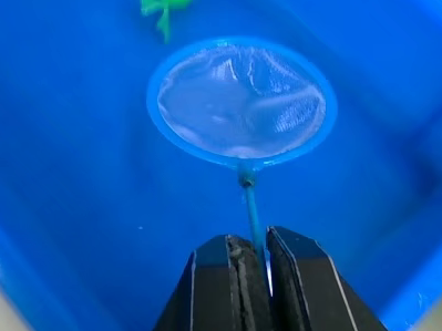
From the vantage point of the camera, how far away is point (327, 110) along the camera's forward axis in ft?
0.58

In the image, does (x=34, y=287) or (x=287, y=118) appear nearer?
(x=34, y=287)

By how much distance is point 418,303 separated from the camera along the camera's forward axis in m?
0.14

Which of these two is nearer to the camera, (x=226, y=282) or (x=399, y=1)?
(x=226, y=282)

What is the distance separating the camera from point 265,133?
0.17 metres

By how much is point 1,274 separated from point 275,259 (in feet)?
0.28

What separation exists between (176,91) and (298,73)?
2.04 inches

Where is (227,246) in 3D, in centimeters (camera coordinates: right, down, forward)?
(0.1, 1.5, 8.2)

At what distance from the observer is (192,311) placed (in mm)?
64

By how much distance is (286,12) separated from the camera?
23.8 centimetres

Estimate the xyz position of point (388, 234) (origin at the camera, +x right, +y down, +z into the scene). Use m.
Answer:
(0.079, 0.033, 0.204)

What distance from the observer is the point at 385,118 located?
22.5 cm

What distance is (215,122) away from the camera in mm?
175

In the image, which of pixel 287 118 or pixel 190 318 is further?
pixel 287 118

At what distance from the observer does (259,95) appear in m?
0.18

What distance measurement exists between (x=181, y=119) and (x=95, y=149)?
0.05 meters

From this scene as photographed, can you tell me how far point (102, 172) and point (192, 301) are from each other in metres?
0.14

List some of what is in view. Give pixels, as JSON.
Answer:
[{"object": "net", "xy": [241, 102]}]
